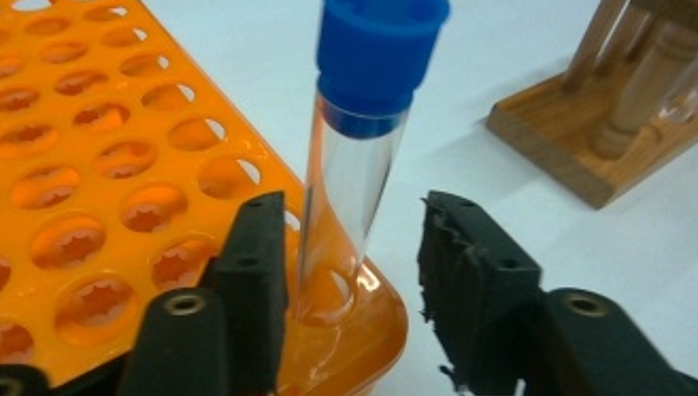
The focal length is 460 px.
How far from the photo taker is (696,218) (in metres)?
0.215

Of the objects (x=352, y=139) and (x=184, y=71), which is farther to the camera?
(x=184, y=71)

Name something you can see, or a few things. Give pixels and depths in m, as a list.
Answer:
- blue cap [381, 41]: 0.055 m
- orange rack [22, 173]: 0.124 m

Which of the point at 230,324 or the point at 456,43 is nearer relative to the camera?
the point at 230,324

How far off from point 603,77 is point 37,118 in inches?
10.36

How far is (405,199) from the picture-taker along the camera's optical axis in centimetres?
20.1

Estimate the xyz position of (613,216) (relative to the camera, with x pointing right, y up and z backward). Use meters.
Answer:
(0.114, -0.008, -0.209)

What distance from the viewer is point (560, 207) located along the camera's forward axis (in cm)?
20.9

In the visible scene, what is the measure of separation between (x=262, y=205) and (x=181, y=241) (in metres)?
0.037

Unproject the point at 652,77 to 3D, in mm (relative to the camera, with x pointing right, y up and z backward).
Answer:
(114, 45, -185)

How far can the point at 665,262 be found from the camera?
19.4cm

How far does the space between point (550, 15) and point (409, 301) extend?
26.8 cm

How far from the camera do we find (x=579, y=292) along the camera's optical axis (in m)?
0.074

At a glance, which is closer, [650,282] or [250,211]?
[250,211]

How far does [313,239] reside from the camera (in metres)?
0.079

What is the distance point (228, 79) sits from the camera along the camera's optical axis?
0.810ft

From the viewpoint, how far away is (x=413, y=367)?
5.90 inches

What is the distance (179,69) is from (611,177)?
0.592ft
